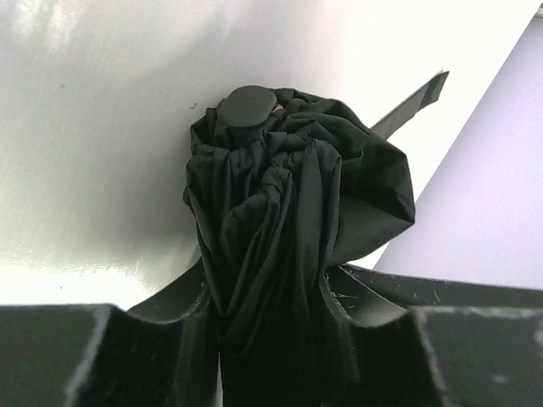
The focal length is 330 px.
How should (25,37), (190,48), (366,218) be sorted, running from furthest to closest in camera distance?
1. (366,218)
2. (190,48)
3. (25,37)

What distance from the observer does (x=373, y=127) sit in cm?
23.8

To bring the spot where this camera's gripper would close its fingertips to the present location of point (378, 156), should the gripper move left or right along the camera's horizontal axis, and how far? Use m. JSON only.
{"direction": "right", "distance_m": 0.042}

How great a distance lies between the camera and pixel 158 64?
8.6 cm

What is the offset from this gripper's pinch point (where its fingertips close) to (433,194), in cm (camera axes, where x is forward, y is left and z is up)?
(59.5, -36.9, 3.5)

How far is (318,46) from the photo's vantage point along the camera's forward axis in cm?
13.6

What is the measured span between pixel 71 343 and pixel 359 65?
0.580 feet

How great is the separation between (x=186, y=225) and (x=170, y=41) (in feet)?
0.230

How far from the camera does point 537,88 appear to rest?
0.655 m

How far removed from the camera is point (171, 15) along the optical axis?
0.082 m

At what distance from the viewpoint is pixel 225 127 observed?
10.3 centimetres

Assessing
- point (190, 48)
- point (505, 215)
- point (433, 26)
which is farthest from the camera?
point (505, 215)

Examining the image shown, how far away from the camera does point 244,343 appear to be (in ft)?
0.318

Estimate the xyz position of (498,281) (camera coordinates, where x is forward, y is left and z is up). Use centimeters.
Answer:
(68.2, -47.9, -16.7)

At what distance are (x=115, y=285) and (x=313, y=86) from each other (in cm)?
11.6

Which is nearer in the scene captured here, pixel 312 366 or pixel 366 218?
pixel 312 366

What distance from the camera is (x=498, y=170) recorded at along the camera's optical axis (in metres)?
0.685

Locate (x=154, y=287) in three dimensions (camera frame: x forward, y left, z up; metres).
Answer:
(0.138, 0.049, -0.036)

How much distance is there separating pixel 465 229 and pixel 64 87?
0.799 meters

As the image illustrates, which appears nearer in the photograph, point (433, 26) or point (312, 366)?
point (312, 366)

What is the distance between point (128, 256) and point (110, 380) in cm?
7.8

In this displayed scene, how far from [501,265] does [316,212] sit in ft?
2.488

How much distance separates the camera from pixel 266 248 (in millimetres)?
95

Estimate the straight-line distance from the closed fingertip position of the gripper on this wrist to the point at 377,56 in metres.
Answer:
0.121

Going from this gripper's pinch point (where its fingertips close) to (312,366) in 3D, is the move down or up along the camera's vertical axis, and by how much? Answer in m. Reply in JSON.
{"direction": "down", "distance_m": 0.029}

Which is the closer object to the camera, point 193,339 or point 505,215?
point 193,339

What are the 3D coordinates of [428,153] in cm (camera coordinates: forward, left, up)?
(47.4, -22.7, 7.1)
